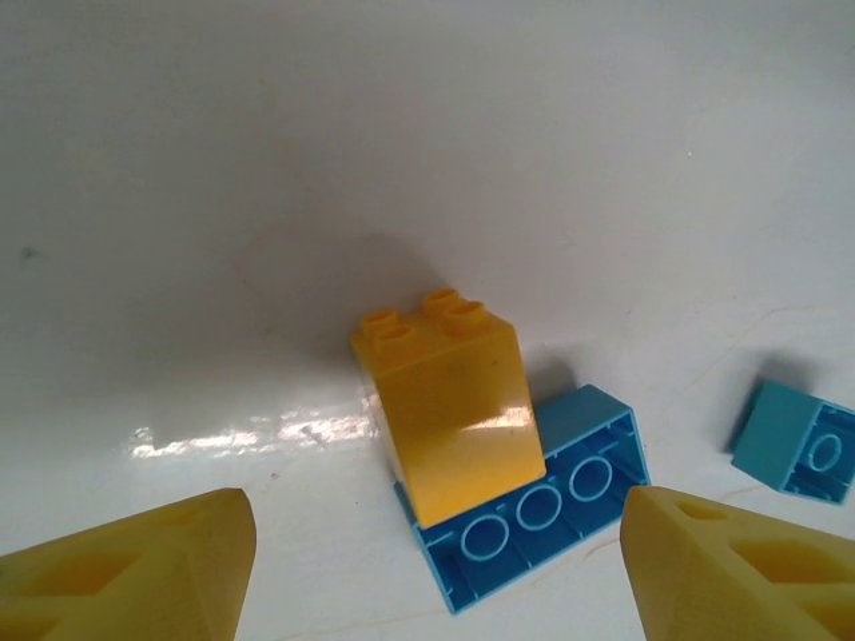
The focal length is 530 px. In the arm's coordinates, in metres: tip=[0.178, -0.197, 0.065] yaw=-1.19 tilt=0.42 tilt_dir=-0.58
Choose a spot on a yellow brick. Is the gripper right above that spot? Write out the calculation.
Yellow brick: pixel (448, 401)
Going straight down, the gripper lands at: (408, 471)
Gap right in the image ≈ 0.009 m
Gap up in the image ≈ 0.015 m
Image right, in the arm's axes = (cos(yaw), sin(yaw)) = (cos(-1.19), sin(-1.19)) = (0.372, -0.928)
Image up, in the arm's axes = (-sin(yaw), cos(yaw)) = (0.928, 0.372)
Move = gap right × image right + gap up × image up = 0.009 × (0.372, -0.928) + 0.015 × (0.928, 0.372) = (0.017, -0.003) m
Goal = tip + move = (0.178, -0.197) + (0.017, -0.003) = (0.195, -0.200) m
Length of the move = √(0.017² + (-0.003)²) = 0.017 m
Lined up (within 0.02 m)? 0.017 < 0.02, so yes
